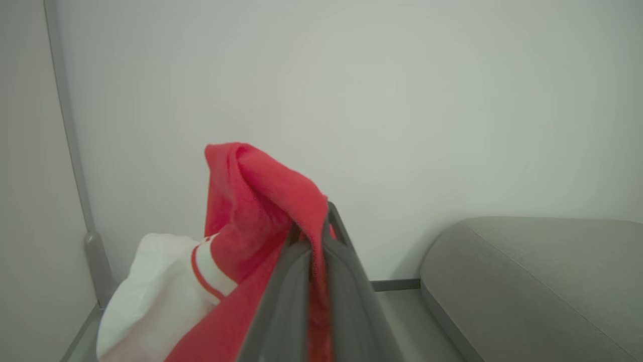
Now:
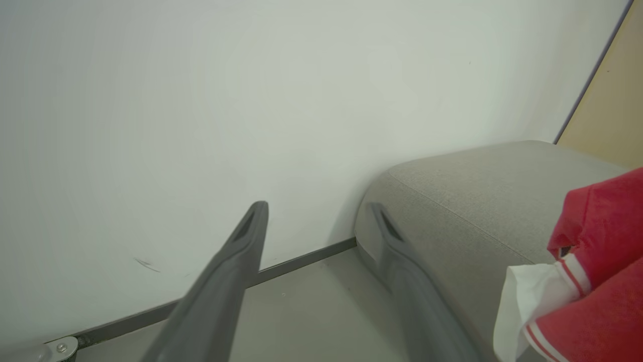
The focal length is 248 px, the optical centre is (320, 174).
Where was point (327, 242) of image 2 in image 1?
[391, 276]
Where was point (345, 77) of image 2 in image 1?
[435, 135]
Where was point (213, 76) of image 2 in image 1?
[337, 124]
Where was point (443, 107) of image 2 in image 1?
[527, 172]
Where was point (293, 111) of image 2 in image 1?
[387, 156]
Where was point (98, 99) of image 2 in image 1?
[265, 129]
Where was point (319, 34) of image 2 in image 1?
[419, 101]
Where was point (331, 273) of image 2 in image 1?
[390, 307]
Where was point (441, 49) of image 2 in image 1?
[530, 120]
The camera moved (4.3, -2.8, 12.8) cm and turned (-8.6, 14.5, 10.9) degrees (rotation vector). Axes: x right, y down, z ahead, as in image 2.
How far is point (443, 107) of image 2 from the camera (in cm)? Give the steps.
Match in image 1: (527, 172)
Lens distortion: small
Corrected for the turn = (527, 172) rotated by (8.6, -14.5, -10.9) degrees = (434, 109)
Shift in x = 434 - 443 = -9 px, too small to triangulate
Depth by eye ~ 71.7 cm
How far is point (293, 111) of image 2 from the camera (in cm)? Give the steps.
Match in image 1: (387, 156)
Lens distortion: small
Corrected for the turn = (387, 156) rotated by (8.6, -14.5, -10.9) degrees = (316, 113)
Shift in x = 316 - 293 = 23 px
Pixels from centre = 316 - 320 = -4 px
Depth = (focal length * move right - pixels from centre * move ahead) / shift = (248 * 4.3 - (-4) * 12.8) / 23 = (1066.4 - (-51.2)) / 23 = 1117.6 / 23 = 48.6 cm
